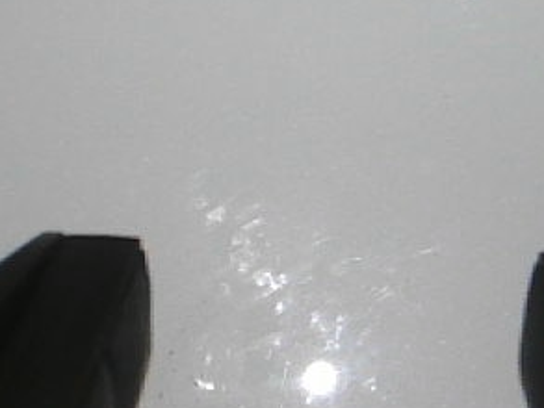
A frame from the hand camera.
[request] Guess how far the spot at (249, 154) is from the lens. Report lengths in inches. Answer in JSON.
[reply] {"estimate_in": 20.1}
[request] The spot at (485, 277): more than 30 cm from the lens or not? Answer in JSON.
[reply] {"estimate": true}
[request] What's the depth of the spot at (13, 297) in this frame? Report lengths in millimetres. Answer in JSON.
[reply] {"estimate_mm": 99}
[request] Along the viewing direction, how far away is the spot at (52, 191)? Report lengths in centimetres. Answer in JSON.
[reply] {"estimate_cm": 51.5}
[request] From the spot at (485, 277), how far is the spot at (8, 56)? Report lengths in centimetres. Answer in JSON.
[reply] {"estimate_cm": 34.4}
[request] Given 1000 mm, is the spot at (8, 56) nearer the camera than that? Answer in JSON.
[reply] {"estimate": true}
